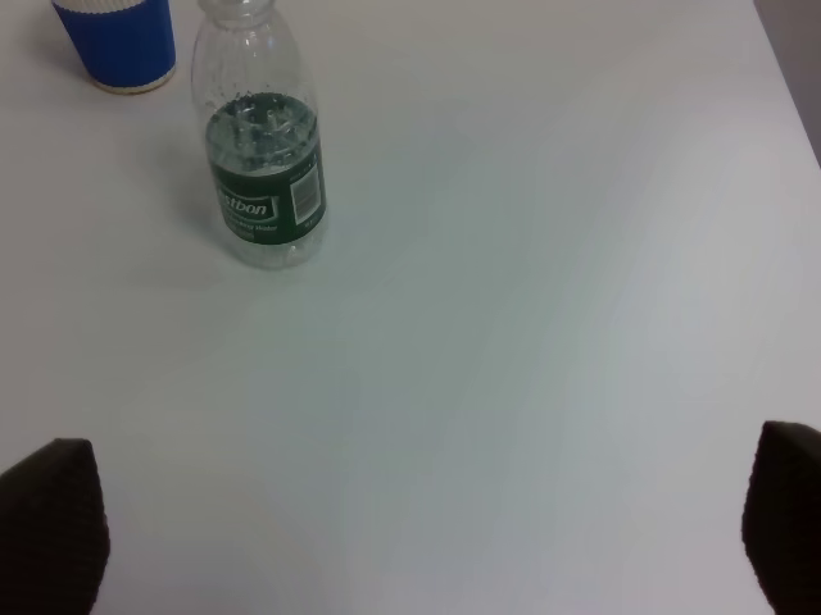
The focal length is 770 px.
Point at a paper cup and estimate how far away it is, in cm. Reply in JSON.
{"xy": [119, 39], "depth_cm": 49.6}
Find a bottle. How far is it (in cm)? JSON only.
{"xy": [263, 168], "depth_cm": 38.0}
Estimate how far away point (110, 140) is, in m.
0.512
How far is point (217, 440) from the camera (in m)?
0.383
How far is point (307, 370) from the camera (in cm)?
40.8
